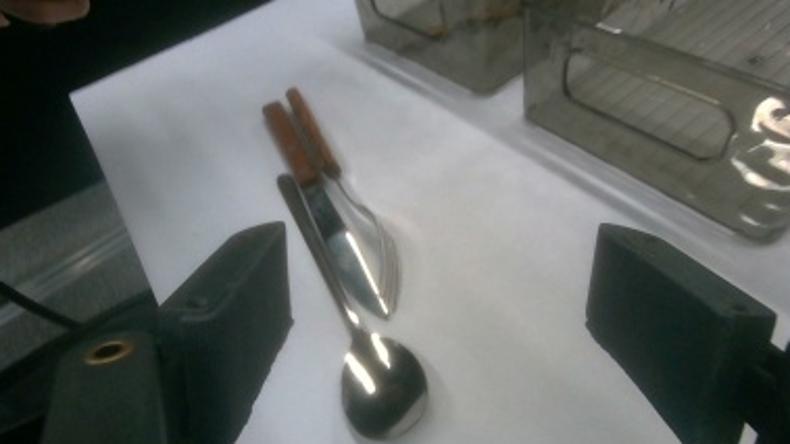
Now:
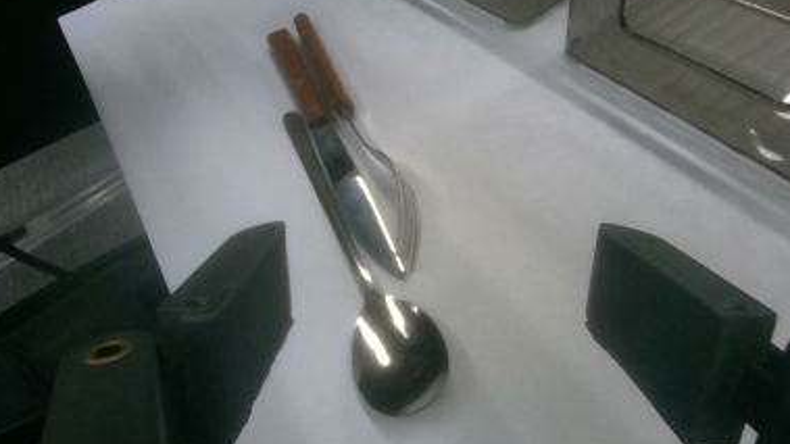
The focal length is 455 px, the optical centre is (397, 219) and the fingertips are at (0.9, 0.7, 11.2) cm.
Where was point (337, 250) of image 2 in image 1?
[327, 295]
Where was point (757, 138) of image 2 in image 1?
[686, 187]
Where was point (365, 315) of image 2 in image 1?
[353, 352]
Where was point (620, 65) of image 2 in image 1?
[570, 127]
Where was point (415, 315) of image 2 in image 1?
[398, 350]
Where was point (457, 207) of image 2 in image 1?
[433, 254]
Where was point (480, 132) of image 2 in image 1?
[452, 187]
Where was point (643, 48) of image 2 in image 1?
[586, 114]
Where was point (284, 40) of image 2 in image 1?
[277, 111]
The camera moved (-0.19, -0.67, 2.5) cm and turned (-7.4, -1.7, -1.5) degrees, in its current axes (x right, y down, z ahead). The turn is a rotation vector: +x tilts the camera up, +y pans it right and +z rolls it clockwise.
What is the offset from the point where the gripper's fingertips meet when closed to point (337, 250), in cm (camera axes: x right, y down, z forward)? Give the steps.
In image 1: (327, 295)
Lens distortion: small
Without the rotation = (327, 295) rotated by (7.4, 1.7, 1.5) degrees = (340, 234)
Parallax in y = 234 - 250 = -16 px
Pixels from centre = 234 - 219 = 15 px
Depth = (focal length · move down - pixels from centre · move ahead) / parallax = (455 · (-0.67) - 15 · 2.5) / (-16) = (-304.85 - 37.5) / (-16) = -342.35 / (-16) = 21.4 cm
Right of the camera = (x - centre x) · depth / focal length = (337 - 397) · 21.4 / 455 = -2.8 cm
Down from the camera = (y - centre y) · depth / focal length = (250 - 219) · 21.4 / 455 = 1.5 cm
From the fingertips = (right, down, depth) - fingertips = (-2.8, 1.5, 21.4) - (0.9, 0.7, 11.2) = (-3.7, 0.8, 10.2) cm
Would the fingertips close on that exact spot? no
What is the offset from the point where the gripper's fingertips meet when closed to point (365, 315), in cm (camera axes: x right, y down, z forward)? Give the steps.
In image 1: (353, 352)
Lens distortion: small
Without the rotation = (353, 352) rotated by (7.4, 1.7, 1.5) degrees = (365, 289)
Parallax in y = 289 - 315 = -26 px
Pixels from centre = 289 - 219 = 70 px
Depth = (focal length · move down - pixels from centre · move ahead) / parallax = (455 · (-0.67) - 70 · 2.5) / (-26) = (-304.85 - 175) / (-26) = -479.85 / (-26) = 18.5 cm
Right of the camera = (x - centre x) · depth / focal length = (365 - 397) · 18.5 / 455 = -1.3 cm
Down from the camera = (y - centre y) · depth / focal length = (315 - 219) · 18.5 / 455 = 3.9 cm
From the fingertips = (right, down, depth) - fingertips = (-1.3, 3.9, 18.5) - (0.9, 0.7, 11.2) = (-2.2, 3.2, 7.3) cm
Would the fingertips close on that exact spot? no
